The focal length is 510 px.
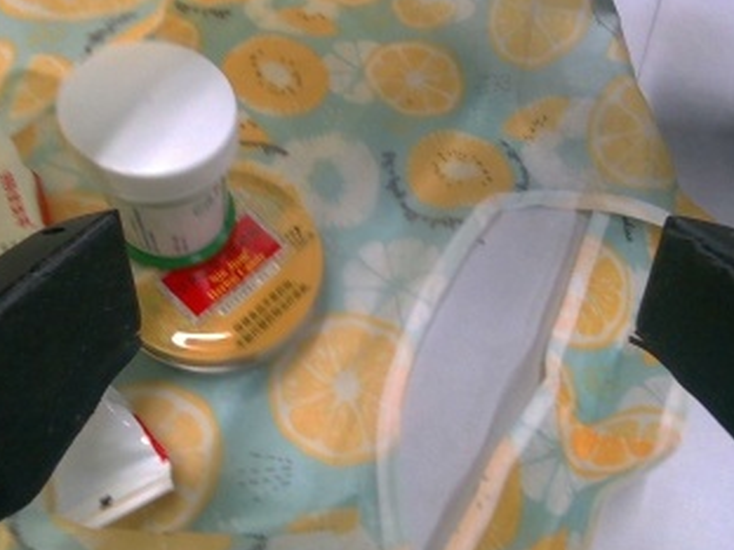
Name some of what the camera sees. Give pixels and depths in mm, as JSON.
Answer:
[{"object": "crumpled white wrapper", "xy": [114, 459], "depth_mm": 143}, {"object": "bottle", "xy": [163, 146], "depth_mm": 118}, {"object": "red label", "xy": [224, 266], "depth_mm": 164}]

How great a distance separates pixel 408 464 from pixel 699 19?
324 millimetres

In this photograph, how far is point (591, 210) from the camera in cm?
22.9

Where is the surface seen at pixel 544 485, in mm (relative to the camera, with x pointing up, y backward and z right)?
(-73, -177, 61)

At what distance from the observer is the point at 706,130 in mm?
274

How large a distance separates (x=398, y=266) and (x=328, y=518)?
93 millimetres

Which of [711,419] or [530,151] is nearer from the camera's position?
[711,419]

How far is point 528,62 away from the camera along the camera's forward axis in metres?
0.24

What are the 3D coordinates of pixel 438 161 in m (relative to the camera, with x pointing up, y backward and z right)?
(0.050, -0.226, 0.031)

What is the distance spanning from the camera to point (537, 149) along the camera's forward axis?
0.776ft

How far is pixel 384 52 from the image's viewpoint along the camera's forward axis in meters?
0.25

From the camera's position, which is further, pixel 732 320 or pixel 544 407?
pixel 544 407

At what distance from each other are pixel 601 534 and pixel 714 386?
12.1 centimetres

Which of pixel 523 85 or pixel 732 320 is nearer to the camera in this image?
pixel 732 320

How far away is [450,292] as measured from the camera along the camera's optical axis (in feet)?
0.66

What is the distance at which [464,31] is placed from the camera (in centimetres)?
25.7

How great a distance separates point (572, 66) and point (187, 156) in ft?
0.61

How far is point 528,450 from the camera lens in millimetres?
182
